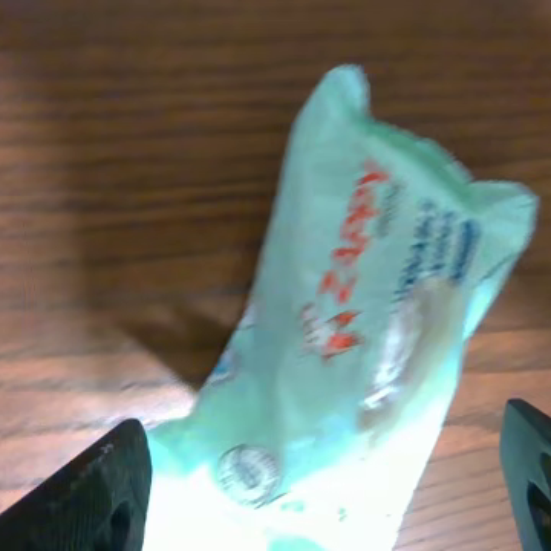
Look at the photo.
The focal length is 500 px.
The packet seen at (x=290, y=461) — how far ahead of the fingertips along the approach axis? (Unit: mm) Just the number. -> 10
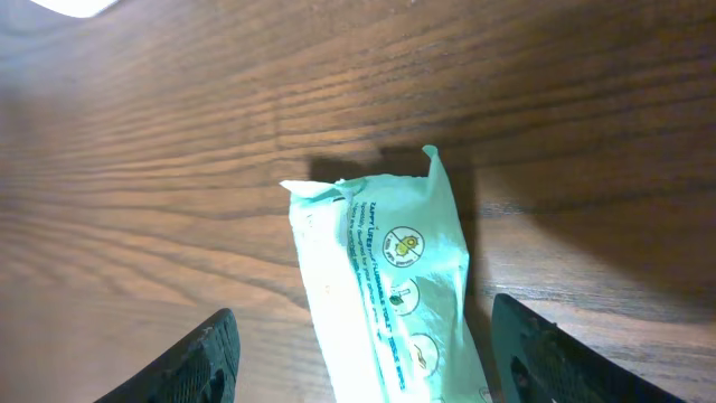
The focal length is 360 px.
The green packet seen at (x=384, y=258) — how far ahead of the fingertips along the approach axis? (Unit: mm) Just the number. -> 29
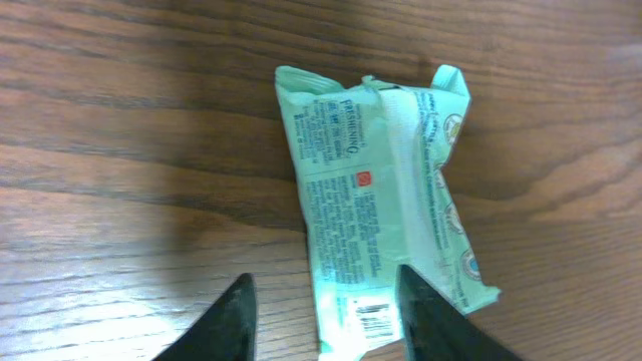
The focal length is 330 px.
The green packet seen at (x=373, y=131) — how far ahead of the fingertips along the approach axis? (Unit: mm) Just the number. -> 39
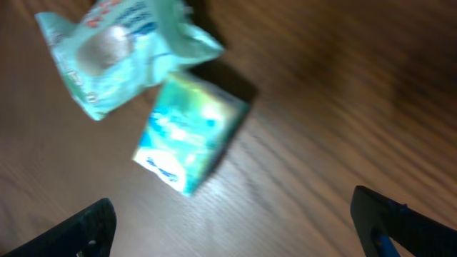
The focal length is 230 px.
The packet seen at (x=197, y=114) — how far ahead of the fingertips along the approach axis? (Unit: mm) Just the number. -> 61
